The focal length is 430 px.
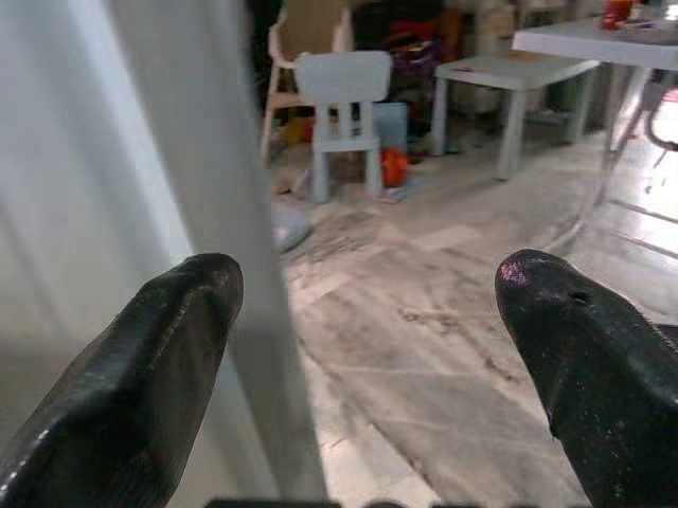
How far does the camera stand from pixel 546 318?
0.080 m

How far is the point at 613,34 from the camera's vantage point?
1.043 metres

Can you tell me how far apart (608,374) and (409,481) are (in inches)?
37.52

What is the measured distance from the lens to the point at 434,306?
4.331 ft

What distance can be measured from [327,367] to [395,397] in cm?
19.8

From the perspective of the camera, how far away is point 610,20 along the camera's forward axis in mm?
1112

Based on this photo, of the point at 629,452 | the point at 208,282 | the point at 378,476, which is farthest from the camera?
the point at 378,476

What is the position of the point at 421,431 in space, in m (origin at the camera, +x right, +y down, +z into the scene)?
(0.179, 0.405, 0.983)

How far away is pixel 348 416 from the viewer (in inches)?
40.37

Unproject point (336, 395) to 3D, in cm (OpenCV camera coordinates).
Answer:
(-1.5, 35.3, 107.5)

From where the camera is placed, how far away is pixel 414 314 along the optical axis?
129.8cm

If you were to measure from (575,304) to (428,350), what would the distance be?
1.147 metres

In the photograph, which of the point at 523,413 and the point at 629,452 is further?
the point at 523,413

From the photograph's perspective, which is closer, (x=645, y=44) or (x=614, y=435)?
(x=614, y=435)

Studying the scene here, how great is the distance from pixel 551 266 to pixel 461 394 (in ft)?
3.463

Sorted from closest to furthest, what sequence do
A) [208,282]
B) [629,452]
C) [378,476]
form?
1. [629,452]
2. [208,282]
3. [378,476]

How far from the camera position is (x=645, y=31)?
3.285ft

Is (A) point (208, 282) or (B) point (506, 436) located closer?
(A) point (208, 282)

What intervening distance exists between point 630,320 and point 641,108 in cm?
140.5

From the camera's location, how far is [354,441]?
38.27 inches

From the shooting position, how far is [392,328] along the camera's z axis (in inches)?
49.30

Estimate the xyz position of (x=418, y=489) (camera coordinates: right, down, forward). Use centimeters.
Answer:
(15.6, 48.3, 88.0)
